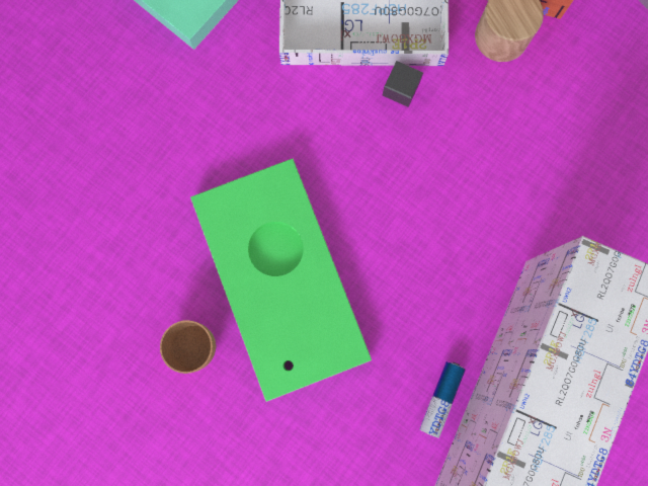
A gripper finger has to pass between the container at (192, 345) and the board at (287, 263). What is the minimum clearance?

18 mm

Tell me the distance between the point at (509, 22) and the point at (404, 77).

80 mm

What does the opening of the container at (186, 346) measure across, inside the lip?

32 mm

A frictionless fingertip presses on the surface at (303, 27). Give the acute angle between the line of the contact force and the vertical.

0 deg

